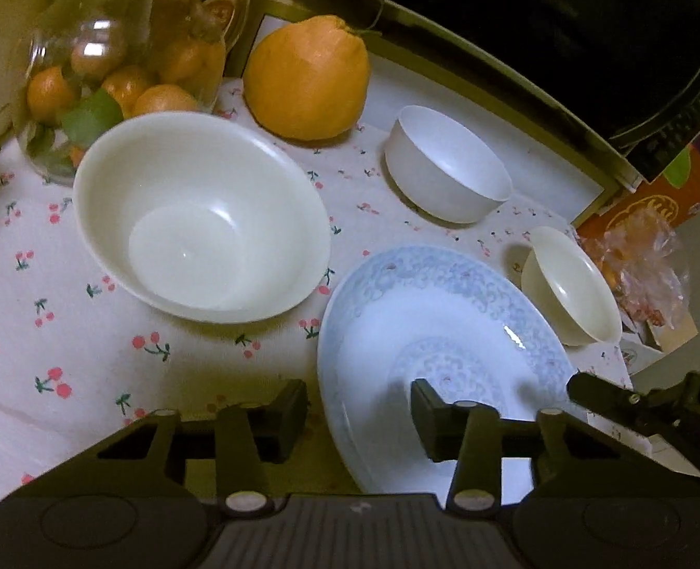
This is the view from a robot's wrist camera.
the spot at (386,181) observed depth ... 11.7 inches.
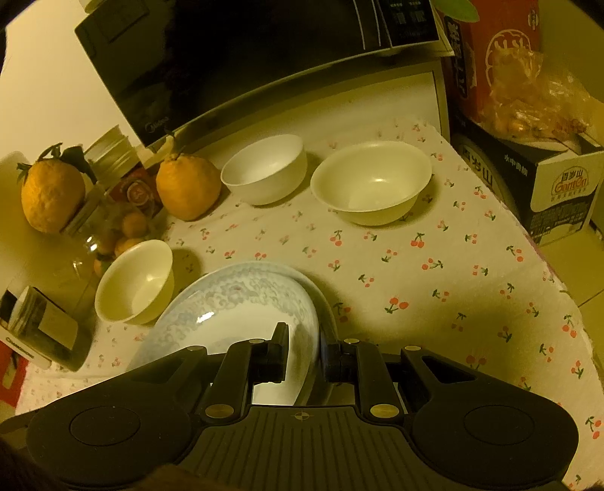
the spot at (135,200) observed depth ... 14.8 inches.
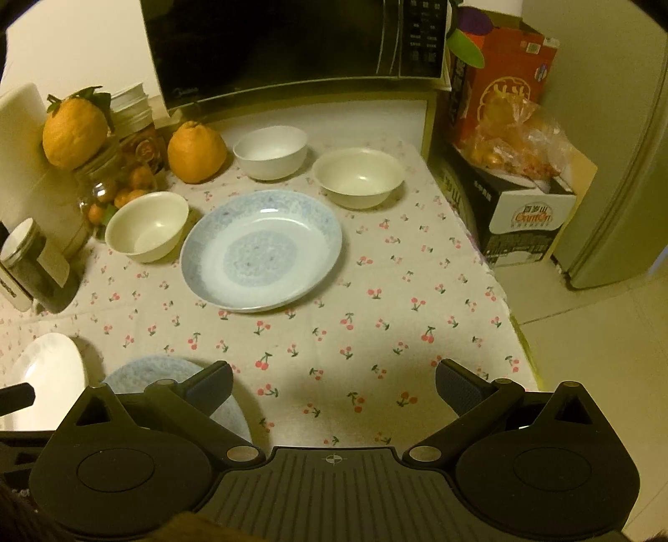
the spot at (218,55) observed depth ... 12.9 inches.
